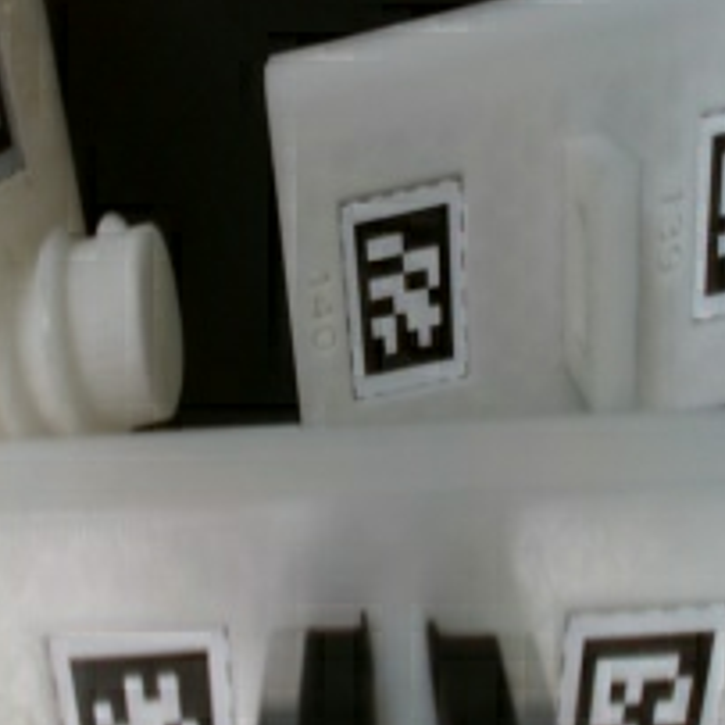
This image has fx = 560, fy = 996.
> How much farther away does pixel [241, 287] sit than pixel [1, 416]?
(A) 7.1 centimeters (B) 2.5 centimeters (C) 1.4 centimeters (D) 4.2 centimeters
D
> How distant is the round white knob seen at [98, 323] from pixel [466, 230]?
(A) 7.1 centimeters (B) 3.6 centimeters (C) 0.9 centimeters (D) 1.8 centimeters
A
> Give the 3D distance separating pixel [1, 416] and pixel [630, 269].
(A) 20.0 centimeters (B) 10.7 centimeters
B
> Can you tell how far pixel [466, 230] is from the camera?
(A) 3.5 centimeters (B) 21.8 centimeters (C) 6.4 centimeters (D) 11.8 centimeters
D
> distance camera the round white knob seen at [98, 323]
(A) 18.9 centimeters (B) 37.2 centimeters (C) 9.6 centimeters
C
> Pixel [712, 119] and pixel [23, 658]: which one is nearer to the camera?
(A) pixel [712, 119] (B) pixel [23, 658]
B
